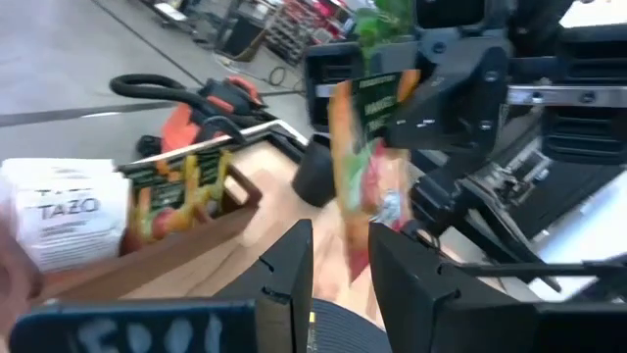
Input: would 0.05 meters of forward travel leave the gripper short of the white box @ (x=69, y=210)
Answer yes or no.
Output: Yes
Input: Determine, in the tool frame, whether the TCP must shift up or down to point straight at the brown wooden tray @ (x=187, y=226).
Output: Down
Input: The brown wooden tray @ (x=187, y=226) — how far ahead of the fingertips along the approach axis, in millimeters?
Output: ~188 millimeters
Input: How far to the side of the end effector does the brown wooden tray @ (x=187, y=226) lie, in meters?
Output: Left: 0.141 meters
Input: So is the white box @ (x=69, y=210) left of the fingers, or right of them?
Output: Left
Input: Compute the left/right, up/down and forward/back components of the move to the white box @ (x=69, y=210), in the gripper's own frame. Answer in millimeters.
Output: Left: 179 millimeters, then down: 38 millimeters, then forward: 97 millimeters
